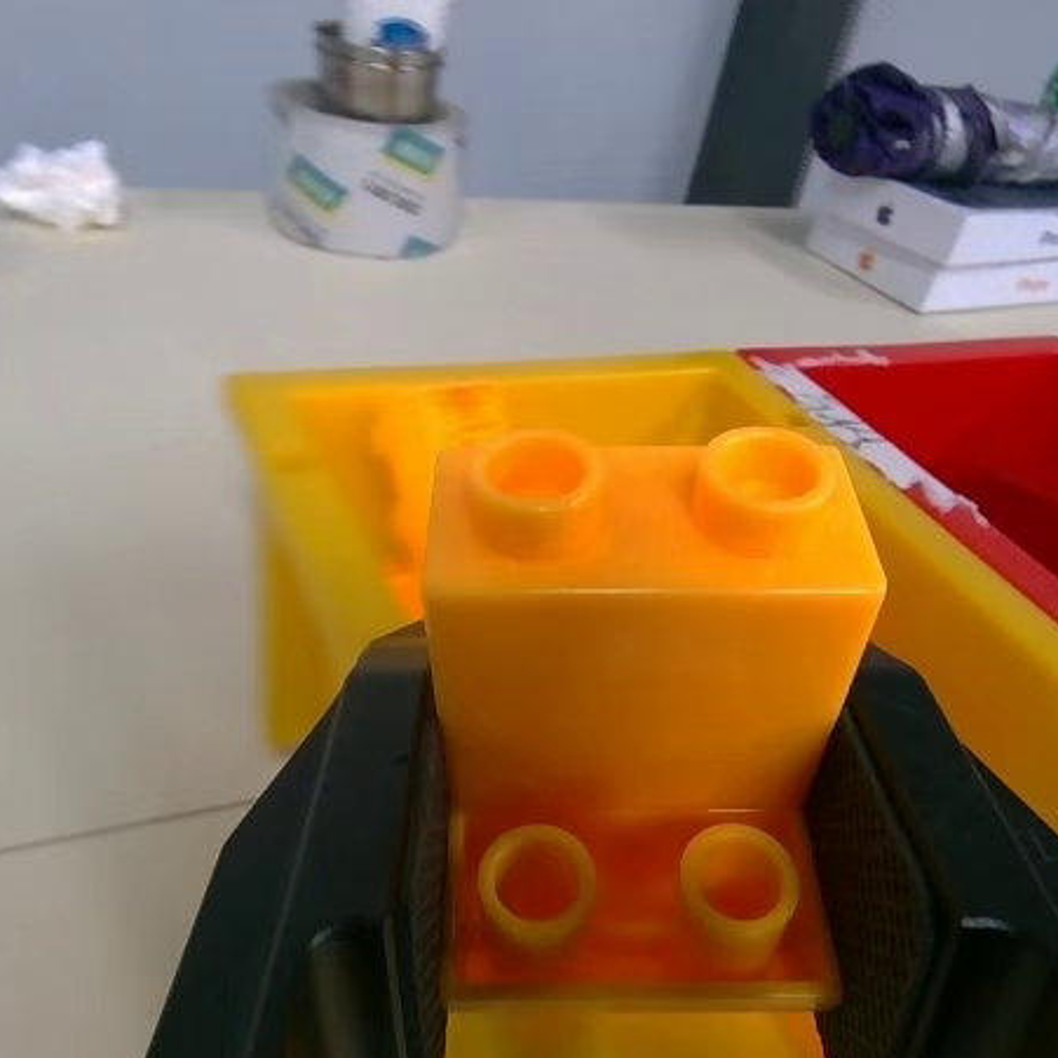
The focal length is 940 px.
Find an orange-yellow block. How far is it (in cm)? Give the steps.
Position in the image: (653, 611)
Edges: (428, 621), (873, 621)
Size in pixels = 873 - 428 = 445 px
True size ~ 3.4 cm
Distance from the camera = focal length * true size / size in pixels = 940 * 3.4 / 445 = 7.2 cm
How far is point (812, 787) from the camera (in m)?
0.081
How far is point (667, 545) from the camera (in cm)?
7.2
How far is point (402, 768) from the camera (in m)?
0.069
